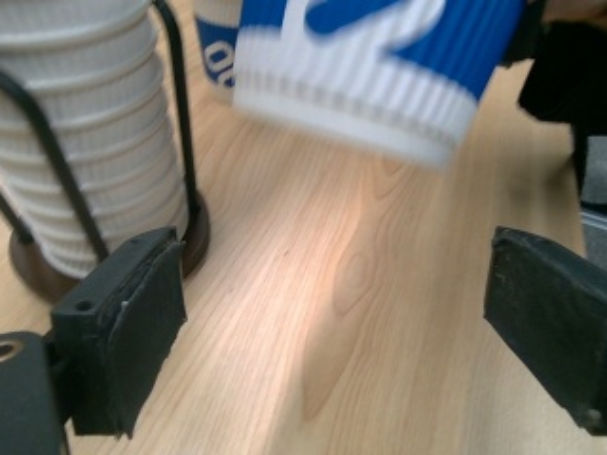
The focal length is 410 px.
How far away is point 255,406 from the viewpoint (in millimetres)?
181

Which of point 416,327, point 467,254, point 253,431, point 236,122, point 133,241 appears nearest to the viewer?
point 133,241

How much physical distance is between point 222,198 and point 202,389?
12.6cm

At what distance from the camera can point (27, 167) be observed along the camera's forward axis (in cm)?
15.4

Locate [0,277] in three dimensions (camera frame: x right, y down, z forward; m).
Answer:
(-0.162, 0.027, 0.214)

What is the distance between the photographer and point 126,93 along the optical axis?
15.0cm

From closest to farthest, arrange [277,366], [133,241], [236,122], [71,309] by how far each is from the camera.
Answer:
[71,309] → [133,241] → [277,366] → [236,122]

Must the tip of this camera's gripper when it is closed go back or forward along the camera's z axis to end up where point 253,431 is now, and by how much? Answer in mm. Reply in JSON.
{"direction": "forward", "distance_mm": 61}

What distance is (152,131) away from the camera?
0.560 ft

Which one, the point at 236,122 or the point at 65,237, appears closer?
the point at 65,237

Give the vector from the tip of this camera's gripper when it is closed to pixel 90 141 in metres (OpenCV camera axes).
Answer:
(-0.086, -0.040, 0.036)

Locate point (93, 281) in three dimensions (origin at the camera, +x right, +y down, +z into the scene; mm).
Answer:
(-37, 10, 72)

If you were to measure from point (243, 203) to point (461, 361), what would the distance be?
156mm

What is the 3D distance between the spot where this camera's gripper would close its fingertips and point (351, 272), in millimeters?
126

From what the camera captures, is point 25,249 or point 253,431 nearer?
point 253,431

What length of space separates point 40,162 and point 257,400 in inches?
5.20

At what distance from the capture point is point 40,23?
0.390ft

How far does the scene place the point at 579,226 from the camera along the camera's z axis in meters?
0.278

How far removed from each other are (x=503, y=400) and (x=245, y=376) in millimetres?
121

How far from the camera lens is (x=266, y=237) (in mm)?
248

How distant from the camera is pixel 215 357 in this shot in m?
0.195

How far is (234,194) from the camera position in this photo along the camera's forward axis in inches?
10.74

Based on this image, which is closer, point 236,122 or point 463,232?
point 463,232

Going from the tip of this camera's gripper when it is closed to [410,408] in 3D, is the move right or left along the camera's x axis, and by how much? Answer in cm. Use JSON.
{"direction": "right", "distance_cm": 4.2}

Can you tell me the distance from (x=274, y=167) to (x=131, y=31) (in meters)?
0.160

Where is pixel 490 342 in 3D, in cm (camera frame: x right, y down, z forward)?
(9.6, 5.9, 21.4)

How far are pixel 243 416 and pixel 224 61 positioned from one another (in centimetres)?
25.8
